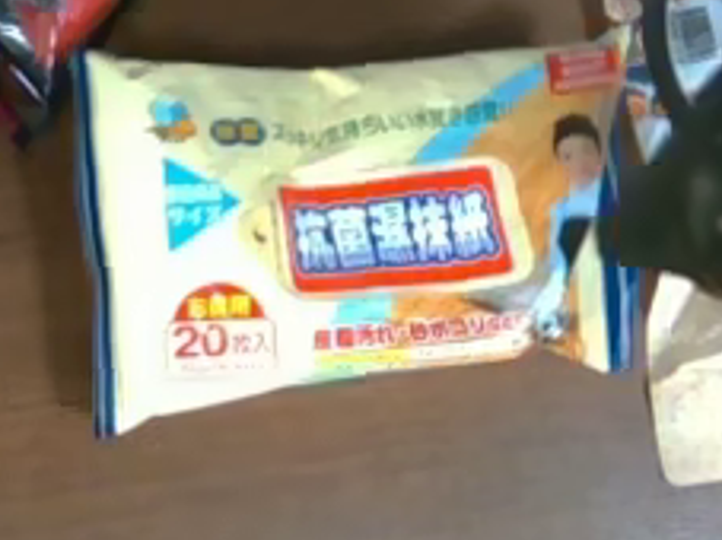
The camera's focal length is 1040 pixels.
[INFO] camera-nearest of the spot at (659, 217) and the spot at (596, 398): the spot at (659, 217)
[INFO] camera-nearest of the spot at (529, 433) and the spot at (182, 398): the spot at (182, 398)
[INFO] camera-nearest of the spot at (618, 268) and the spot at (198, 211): the spot at (198, 211)
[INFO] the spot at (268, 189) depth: 37.2 centimeters
